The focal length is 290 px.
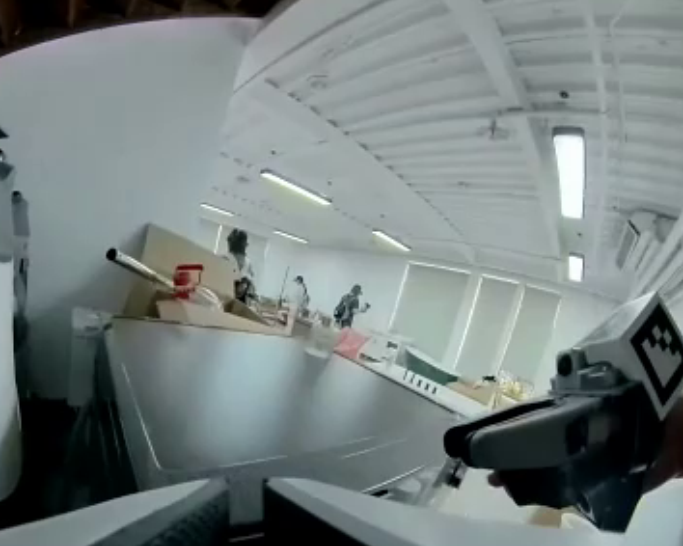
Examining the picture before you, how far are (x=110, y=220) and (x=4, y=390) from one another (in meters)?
1.284

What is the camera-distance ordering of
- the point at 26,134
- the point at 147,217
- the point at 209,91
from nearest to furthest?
the point at 26,134 → the point at 147,217 → the point at 209,91

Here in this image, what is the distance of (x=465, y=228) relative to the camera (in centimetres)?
507.8

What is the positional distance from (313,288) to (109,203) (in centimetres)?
604.3

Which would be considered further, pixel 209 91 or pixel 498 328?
pixel 498 328

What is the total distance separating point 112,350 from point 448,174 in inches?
148.54

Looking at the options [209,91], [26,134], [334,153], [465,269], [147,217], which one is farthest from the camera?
[465,269]

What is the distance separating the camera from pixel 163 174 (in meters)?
1.339

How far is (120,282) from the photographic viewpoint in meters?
1.215

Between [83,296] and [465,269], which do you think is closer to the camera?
[83,296]

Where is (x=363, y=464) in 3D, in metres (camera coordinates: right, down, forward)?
(0.032, 0.184, 0.256)

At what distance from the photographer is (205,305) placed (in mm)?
913

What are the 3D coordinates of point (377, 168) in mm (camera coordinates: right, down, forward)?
(471, -1299, 3794)

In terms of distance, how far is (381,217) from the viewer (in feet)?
18.562

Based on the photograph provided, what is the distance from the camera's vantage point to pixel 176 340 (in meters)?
0.450

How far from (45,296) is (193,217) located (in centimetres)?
90.3

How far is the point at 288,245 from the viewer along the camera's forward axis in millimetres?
7000

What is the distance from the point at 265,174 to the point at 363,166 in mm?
1279

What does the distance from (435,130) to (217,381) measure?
2.969m

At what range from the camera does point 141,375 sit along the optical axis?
272mm

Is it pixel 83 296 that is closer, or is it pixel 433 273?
pixel 83 296

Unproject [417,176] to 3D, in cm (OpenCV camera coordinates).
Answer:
(96.8, -120.2, 380.7)

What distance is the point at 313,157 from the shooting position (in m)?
3.824
